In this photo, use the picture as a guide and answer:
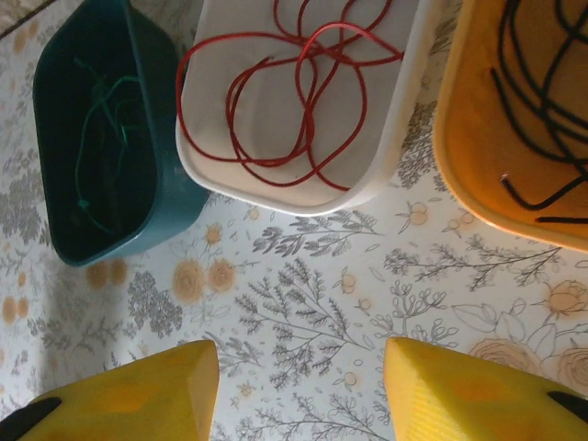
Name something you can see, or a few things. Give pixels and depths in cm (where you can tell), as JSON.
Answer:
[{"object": "white tub", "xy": [303, 198]}, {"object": "black cable", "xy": [543, 116]}, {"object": "red cable", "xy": [308, 117]}, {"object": "orange tub", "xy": [459, 138], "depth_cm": 18.9}]

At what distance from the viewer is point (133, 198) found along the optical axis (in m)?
0.379

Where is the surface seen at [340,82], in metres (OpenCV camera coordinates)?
(0.033, -0.104, 0.269)

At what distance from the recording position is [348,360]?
0.256 m

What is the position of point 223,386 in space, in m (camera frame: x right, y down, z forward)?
(-0.063, 0.144, 0.309)

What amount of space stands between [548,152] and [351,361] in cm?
18.1

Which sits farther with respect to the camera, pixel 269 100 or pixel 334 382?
pixel 269 100

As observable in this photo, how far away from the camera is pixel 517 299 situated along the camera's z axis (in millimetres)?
207

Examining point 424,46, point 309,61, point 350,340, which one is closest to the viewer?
point 424,46

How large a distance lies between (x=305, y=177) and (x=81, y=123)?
297mm

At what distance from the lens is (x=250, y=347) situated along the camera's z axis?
298 millimetres

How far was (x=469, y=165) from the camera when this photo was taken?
193 mm

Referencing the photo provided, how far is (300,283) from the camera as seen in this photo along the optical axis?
0.279 metres

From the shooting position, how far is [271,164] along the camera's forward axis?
29.1 cm

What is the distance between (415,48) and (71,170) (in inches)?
14.02

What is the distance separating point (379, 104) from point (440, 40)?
56 mm

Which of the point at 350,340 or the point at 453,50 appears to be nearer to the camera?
the point at 453,50

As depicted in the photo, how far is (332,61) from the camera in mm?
273
